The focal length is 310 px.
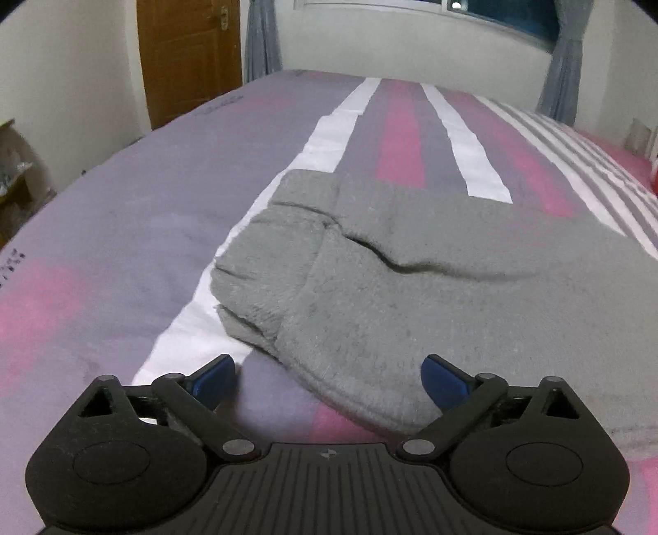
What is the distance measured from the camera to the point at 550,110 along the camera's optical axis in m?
1.32

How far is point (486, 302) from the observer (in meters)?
0.18

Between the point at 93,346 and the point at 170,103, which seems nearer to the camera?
the point at 93,346

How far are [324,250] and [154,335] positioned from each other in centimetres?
11.7

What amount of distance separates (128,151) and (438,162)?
467mm

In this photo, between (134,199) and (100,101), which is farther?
(100,101)

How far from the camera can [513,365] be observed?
0.471 ft

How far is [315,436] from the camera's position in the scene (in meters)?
0.13

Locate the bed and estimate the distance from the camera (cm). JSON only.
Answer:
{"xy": [123, 231], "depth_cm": 23.4}

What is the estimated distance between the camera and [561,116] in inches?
51.63

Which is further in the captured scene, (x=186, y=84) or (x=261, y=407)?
(x=186, y=84)

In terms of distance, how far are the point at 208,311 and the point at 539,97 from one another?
7.288ft

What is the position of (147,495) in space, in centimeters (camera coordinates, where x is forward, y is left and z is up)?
(3.9, 3.4, -3.9)

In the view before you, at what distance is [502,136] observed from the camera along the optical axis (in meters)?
0.49

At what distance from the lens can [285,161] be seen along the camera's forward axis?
325mm

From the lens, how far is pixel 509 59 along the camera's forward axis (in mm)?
1256

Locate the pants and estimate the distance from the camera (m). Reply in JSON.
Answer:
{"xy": [432, 288], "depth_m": 0.183}

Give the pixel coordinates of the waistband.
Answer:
(267,264)

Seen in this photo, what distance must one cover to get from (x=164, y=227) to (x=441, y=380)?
0.24m

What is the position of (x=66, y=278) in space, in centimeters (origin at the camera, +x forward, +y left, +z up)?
(18.8, 22.2, 0.3)
